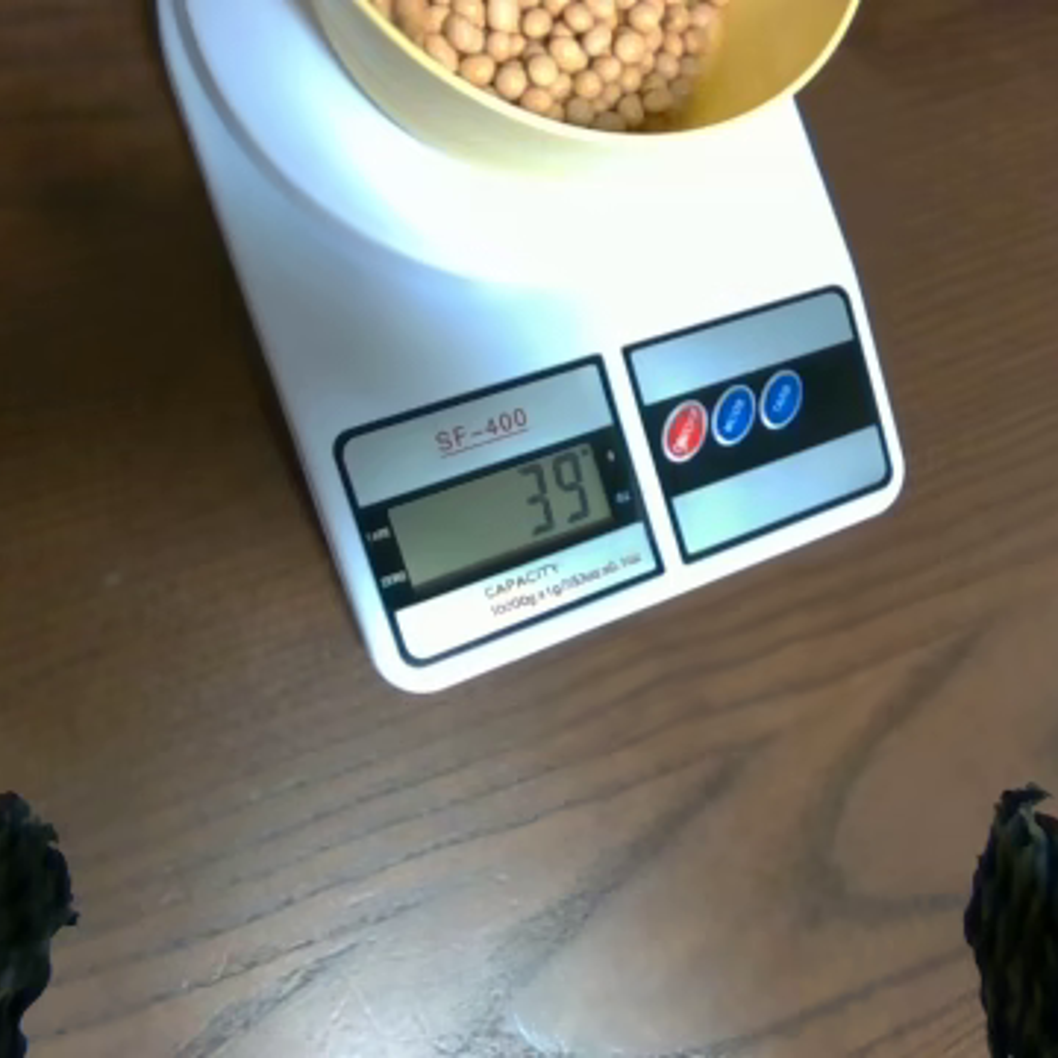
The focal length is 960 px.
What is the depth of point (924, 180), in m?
0.29
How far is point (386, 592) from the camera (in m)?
0.21
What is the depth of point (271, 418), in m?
0.23
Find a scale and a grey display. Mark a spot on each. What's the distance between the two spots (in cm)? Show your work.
Scale: pixel (571, 351), depth ≈ 22.5 cm
Grey display: pixel (527, 504), depth ≈ 22.2 cm
Difference in the image plane ≈ 3.8 cm
Depth difference = 22.5 - 22.2 = 0.3 cm
Distance = √(difference in the image plane² + depth difference²) = √(3.8² + 0.3²) = 3.8 cm
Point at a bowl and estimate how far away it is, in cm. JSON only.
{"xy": [501, 142], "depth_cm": 17.4}
